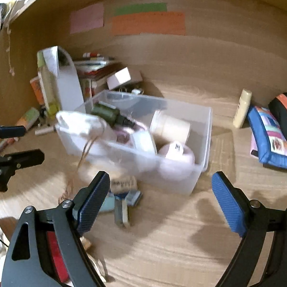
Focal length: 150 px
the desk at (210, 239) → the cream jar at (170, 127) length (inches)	7.5
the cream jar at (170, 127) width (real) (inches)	1.8
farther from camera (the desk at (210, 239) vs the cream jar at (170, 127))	cream jar
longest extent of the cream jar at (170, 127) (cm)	6.9
